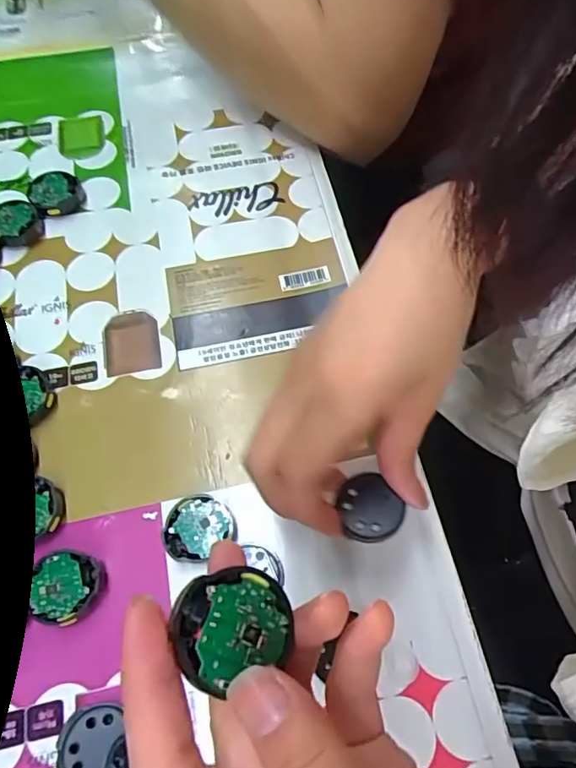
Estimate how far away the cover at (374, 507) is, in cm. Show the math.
Endpoints: (334, 507), (406, 507)
Real size: about 3.0 cm
Size in pixels = 406 - 334 = 72 px
Focal length: about 520 px
Distance = focal length * real size / size in pixels = 520 * 3.0 / 72 = 21.7 cm
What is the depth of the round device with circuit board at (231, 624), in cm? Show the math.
Endpoints: (222, 569), (222, 699)
Real size: about 3.3 cm
Size in pixels = 699 - 569 = 130 px
Distance = focal length * real size / size in pixels = 520 * 3.3 / 130 = 13.2 cm
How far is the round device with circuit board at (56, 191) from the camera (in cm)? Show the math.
Endpoints: (27, 194), (86, 194)
Real size: about 3.7 cm
Size in pixels = 86 - 27 = 59 px
Distance = focal length * real size / size in pixels = 520 * 3.7 / 59 = 32.6 cm
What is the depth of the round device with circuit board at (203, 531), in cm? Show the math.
Endpoints: (162, 528), (237, 528)
Real size: about 3.4 cm
Size in pixels = 237 - 162 = 75 px
Distance = focal length * real size / size in pixels = 520 * 3.4 / 75 = 23.6 cm
